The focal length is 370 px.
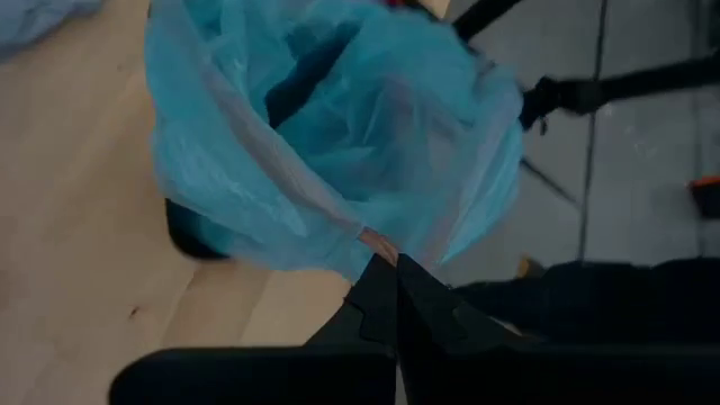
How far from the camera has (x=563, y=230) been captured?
2.241m

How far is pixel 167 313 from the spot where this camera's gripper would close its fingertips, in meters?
0.403

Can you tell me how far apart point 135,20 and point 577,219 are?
99.88 inches

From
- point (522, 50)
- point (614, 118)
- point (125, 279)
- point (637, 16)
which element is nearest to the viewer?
point (125, 279)

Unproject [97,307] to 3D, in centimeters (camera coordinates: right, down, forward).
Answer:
(-28.4, 10.9, 38.6)

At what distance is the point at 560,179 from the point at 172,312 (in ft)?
7.974

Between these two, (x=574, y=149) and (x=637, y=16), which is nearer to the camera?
(x=574, y=149)

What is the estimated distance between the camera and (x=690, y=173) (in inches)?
132.39

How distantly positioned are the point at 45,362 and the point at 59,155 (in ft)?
0.700

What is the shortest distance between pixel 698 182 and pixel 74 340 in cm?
454.4

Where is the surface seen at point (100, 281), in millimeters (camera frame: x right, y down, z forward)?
(-284, 83, 391)

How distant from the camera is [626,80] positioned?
0.667m

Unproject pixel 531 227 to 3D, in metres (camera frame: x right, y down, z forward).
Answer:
(0.978, 0.128, 2.096)

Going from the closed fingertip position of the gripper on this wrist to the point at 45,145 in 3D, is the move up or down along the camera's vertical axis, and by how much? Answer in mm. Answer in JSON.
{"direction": "up", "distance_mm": 83}

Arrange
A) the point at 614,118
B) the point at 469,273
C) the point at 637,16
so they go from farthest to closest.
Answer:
the point at 637,16, the point at 614,118, the point at 469,273

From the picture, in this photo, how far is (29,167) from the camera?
377 mm

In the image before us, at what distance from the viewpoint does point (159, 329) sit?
41.2 cm

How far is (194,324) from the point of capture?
43.1cm

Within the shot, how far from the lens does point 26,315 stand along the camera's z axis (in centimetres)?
35.7

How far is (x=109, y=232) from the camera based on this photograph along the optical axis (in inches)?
15.84

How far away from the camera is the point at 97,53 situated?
42.4cm

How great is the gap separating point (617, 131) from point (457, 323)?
11.156 feet

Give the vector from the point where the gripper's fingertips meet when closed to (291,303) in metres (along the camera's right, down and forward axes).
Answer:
(-0.106, 0.114, 0.386)

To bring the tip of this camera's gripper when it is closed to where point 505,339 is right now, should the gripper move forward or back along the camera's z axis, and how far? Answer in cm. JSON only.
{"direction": "back", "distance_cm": 5.0}

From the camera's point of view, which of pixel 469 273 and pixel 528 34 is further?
pixel 528 34

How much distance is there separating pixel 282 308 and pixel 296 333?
0.128 feet
